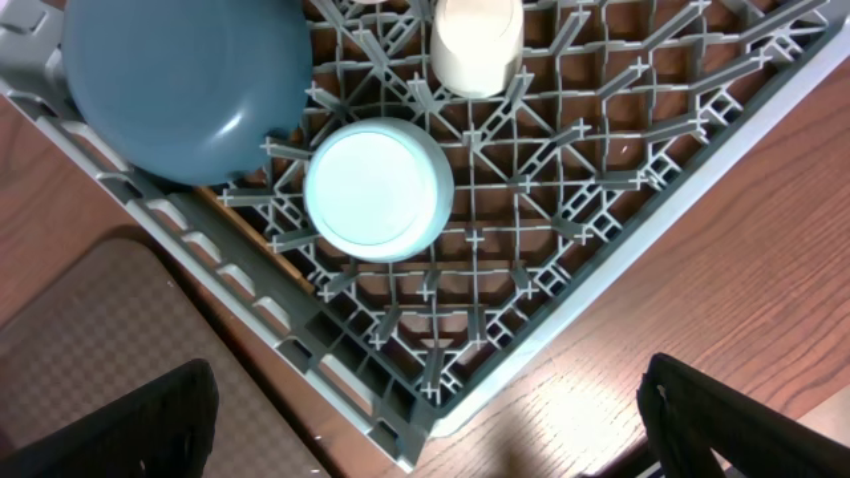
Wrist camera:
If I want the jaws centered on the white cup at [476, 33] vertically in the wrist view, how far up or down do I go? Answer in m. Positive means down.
-0.076
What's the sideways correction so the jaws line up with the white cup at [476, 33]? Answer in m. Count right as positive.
0.034
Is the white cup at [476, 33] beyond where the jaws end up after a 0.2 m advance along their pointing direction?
yes
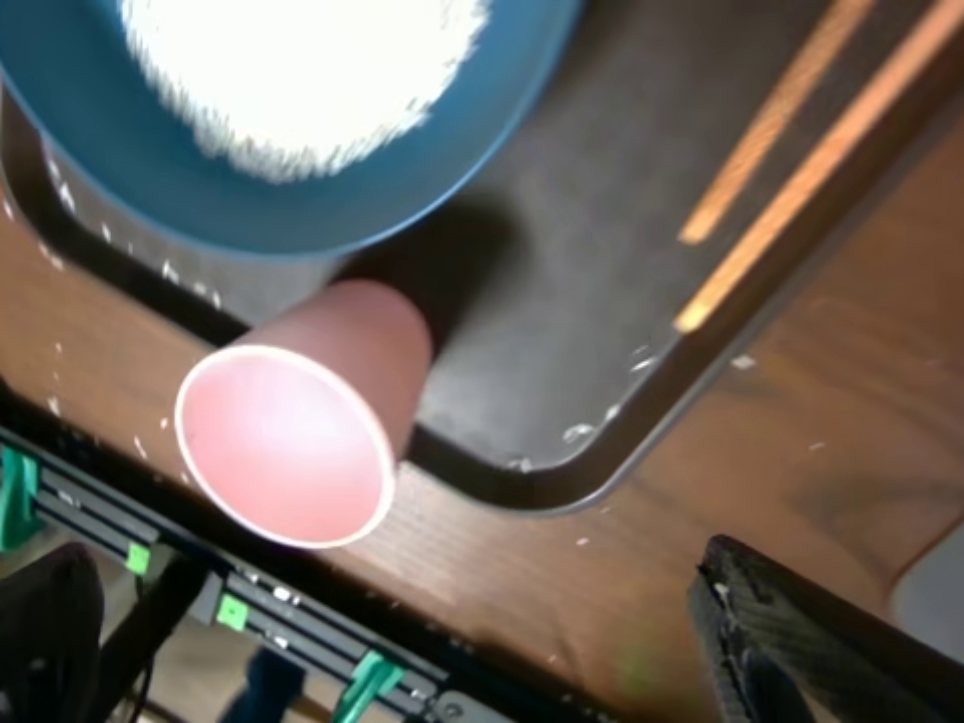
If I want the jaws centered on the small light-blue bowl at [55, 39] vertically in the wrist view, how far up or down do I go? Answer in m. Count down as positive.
-0.079
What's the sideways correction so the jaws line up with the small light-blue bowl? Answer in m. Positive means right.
-0.121
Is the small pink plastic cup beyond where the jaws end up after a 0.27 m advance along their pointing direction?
no
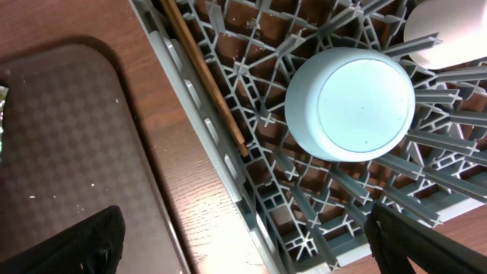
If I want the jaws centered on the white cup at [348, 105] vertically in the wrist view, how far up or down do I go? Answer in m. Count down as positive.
-0.007
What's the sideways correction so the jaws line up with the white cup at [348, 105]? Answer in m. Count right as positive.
0.092
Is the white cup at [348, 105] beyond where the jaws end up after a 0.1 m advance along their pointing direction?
yes
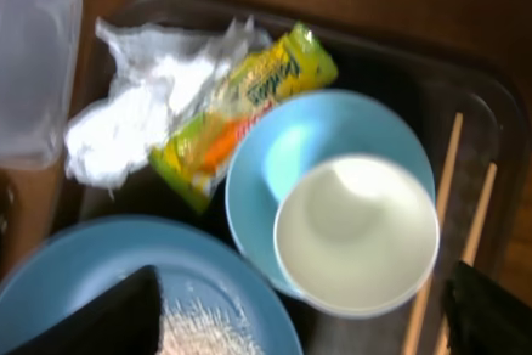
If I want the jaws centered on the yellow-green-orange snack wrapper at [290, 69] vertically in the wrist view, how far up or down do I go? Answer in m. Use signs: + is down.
-0.013
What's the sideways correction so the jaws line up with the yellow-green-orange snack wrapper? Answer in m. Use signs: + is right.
-0.005
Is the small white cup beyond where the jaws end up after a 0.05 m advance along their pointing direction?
yes
